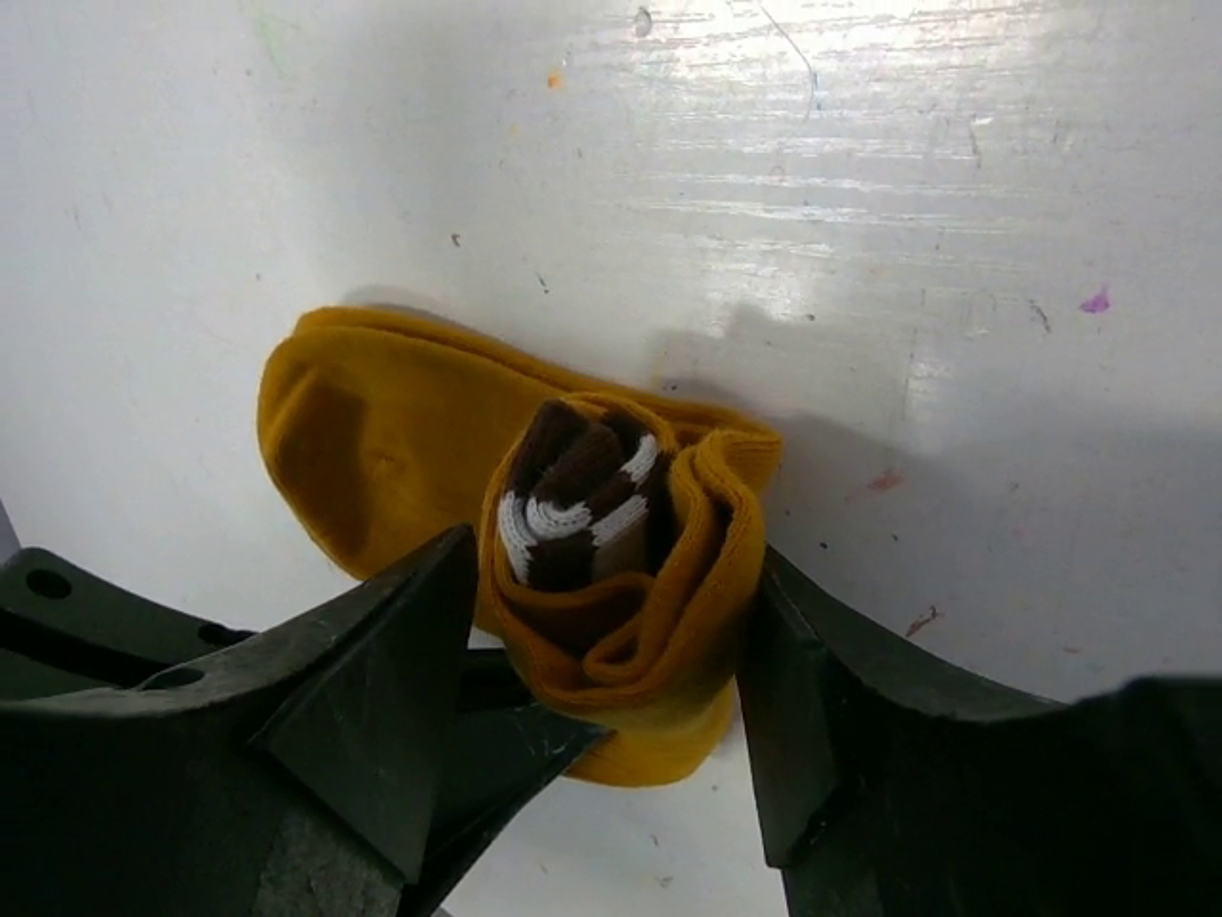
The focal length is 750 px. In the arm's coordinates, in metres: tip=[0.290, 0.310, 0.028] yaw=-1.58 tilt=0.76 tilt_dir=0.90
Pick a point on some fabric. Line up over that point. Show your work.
Fabric: at (396, 415)
Spot straight below the gripper: (650, 513)
Error right in the image ~ -0.071 m
Error up in the image ~ 0.008 m
Image right, in the arm's axes = (cos(yaw), sin(yaw)) = (cos(-1.58), sin(-1.58)) = (-0.009, -1.000)
Image up, in the arm's axes = (-sin(yaw), cos(yaw)) = (1.000, -0.009)
Move = error right * image right + error up * image up = -0.071 * (-0.009, -1.000) + 0.008 * (1.000, -0.009) = (0.009, 0.071) m
Target = tip + move = (0.290, 0.310) + (0.009, 0.071) = (0.299, 0.381) m
Distance to move = sqrt(0.009**2 + 0.071**2) = 0.072 m
Lined up before the move (within 0.02 m)? 0.072 >= 0.02, so no
